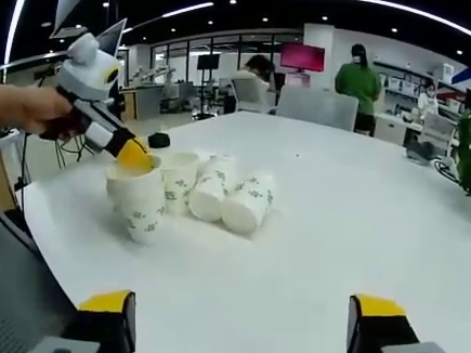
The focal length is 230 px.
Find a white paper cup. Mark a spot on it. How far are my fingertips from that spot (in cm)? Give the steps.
Where the fingertips would meet: at (258, 279), depth ≈ 12.8 cm
White paper cup: at (180, 167), depth ≈ 31.5 cm
Forward = object depth − fingertip depth = 31.5 − 12.8 = 18.7 cm
Right of the fingertips ≈ -9.5 cm
Down from the fingertips ≈ -8.3 cm
Distance = √(forward² + right² + down²) = √(18.7² + (-9.5)² + (-8.3)²) = 22.6 cm
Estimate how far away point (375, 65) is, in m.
3.813
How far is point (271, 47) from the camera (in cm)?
477.6
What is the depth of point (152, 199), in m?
0.251
